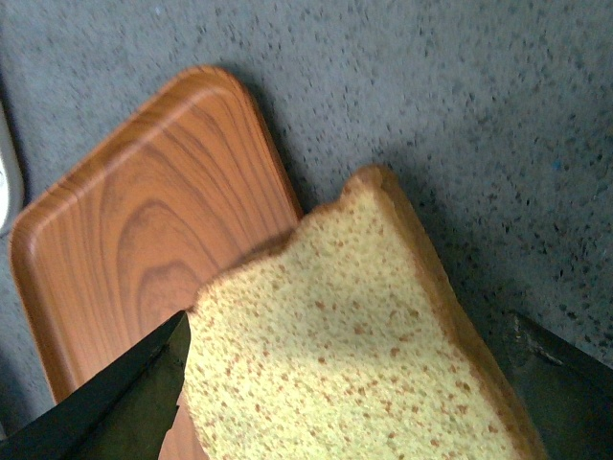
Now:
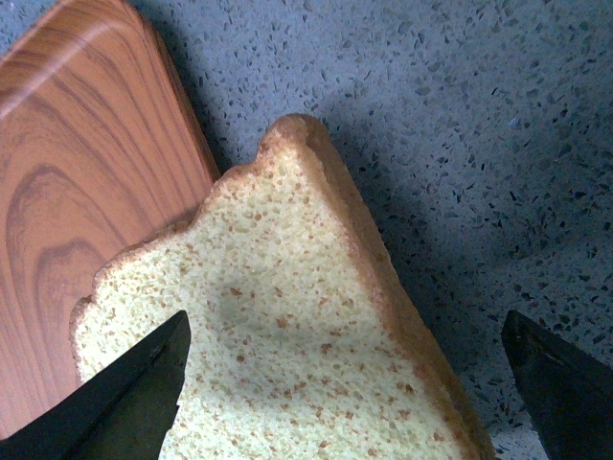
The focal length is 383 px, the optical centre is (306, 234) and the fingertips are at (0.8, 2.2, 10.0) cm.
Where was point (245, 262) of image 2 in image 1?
[329, 280]
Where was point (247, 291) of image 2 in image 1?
[329, 304]
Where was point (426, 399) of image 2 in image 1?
[481, 395]
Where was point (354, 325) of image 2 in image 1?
[419, 332]
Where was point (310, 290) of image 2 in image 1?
[383, 304]
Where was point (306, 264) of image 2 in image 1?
[379, 283]
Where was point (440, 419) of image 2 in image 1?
[493, 413]
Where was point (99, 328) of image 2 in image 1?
[198, 334]
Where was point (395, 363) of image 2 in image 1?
[454, 365]
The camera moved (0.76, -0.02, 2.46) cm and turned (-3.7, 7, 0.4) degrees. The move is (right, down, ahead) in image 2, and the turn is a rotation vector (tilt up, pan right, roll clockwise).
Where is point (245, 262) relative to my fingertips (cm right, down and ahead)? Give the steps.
Same point in image 1: (329, 280)
Lens distortion: small
With the camera's turn undone = (329, 280) rotated by (3.7, -7, -0.4) degrees = (282, 255)
Shift in x = 282 − 245 = 37 px
Pixels from centre = 282 − 306 = -24 px
Depth = (focal length × move right − pixels from centre × move ahead) / shift = (383 × 0.76 − (-24) × 2.46) / 37 = (291.08 − (-59.04)) / 37 = 350.12 / 37 = 9.5 cm
Right of the camera = (x − centre x) × depth / focal length = (245 − 306) × 9.5 / 383 = -1.5 cm
Down from the camera = (y − centre y) × depth / focal length = (262 − 234) × 9.5 / 383 = 0.7 cm
Offset = (right, down, depth) − fingertips = (-1.5, 0.7, 9.5) − (0.8, 2.2, 10.0) = (-2.3, -1.5, -0.5) cm
Between the fingers? maybe
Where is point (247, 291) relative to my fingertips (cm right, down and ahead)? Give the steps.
Same point in image 1: (329, 304)
Lens distortion: small
With the camera's turn undone = (329, 304) rotated by (3.7, -7, -0.4) degrees = (283, 279)
Shift in x = 283 − 247 = 36 px
Pixels from centre = 283 − 306 = -23 px
Depth = (focal length × move right − pixels from centre × move ahead) / shift = (383 × 0.76 − (-23) × 2.46) / 36 = (291.08 − (-56.58)) / 36 = 347.66 / 36 = 9.7 cm
Right of the camera = (x − centre x) × depth / focal length = (247 − 306) × 9.7 / 383 = -1.5 cm
Down from the camera = (y − centre y) × depth / focal length = (291 − 234) × 9.7 / 383 = 1.4 cm
Offset = (right, down, depth) − fingertips = (-1.5, 1.4, 9.7) − (0.8, 2.2, 10.0) = (-2.3, -0.8, -0.3) cm
Between the fingers? maybe
